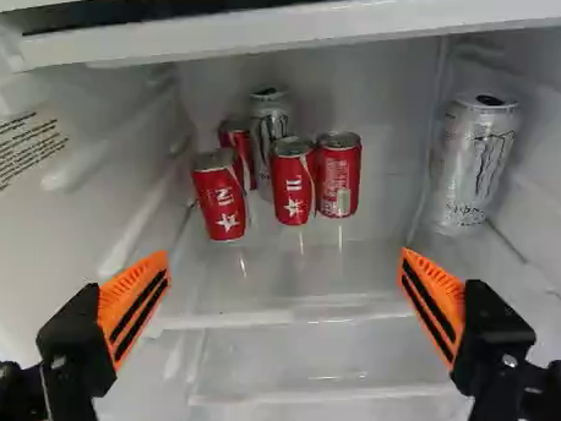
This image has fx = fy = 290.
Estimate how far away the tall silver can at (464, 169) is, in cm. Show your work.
True size ≈ 15.6 cm
Edges: (443, 232), (490, 92)
Size in pixels = √((490 − 443)² + (232 − 92)²) = 148 px
Depth = focal length × true size / size in pixels = 290 × 15.6 / 148 = 30.6 cm
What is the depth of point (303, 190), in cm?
34.6
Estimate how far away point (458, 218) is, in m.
0.32
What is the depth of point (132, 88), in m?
0.29
